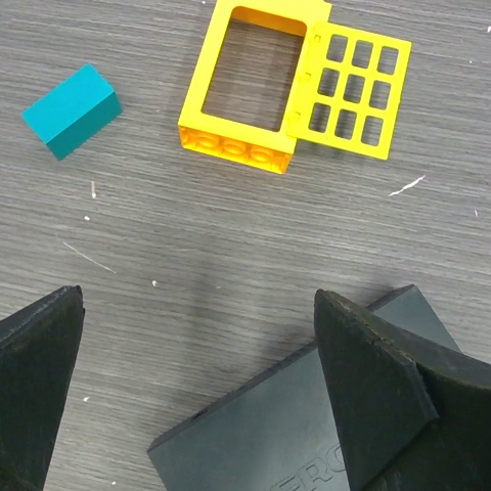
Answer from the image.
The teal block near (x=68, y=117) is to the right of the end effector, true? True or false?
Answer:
False
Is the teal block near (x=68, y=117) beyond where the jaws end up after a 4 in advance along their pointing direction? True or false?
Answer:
True
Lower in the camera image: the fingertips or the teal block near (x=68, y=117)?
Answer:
The fingertips
